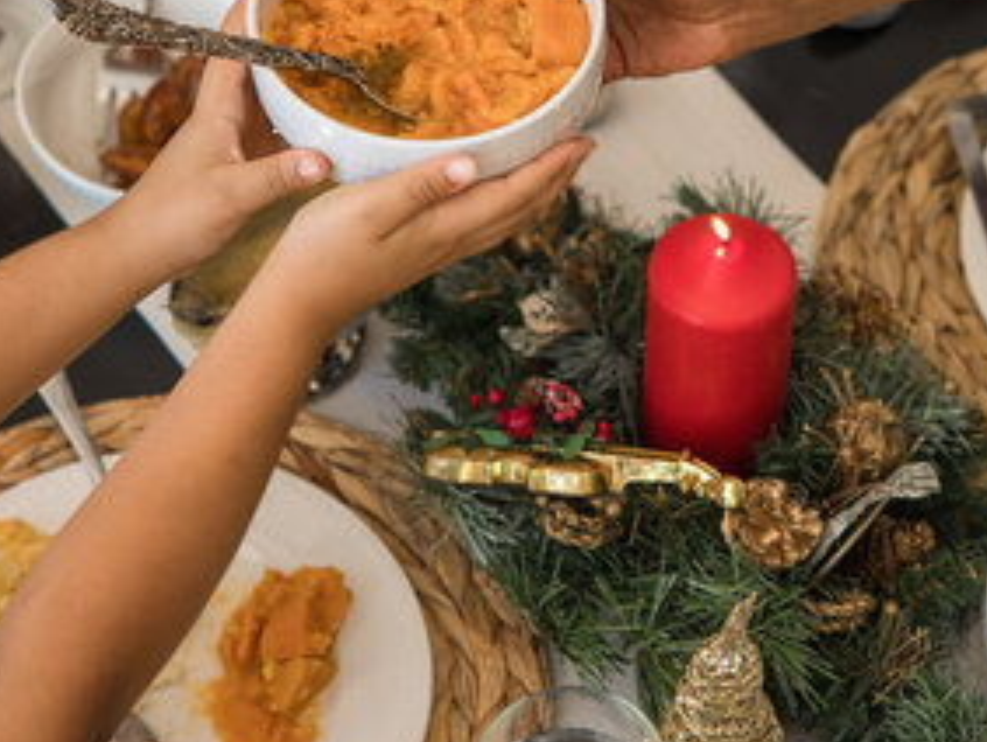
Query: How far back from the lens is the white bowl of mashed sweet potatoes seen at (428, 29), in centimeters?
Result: Close to 119.9 centimeters.
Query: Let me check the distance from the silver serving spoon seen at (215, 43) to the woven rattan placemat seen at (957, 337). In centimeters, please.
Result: Approximately 41.9 centimeters.
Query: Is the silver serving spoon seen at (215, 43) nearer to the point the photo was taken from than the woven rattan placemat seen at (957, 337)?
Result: Yes
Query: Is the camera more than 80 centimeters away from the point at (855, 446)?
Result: Yes
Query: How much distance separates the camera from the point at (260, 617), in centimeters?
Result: Maybe 121.8 centimeters.
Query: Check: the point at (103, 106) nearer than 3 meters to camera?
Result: Yes
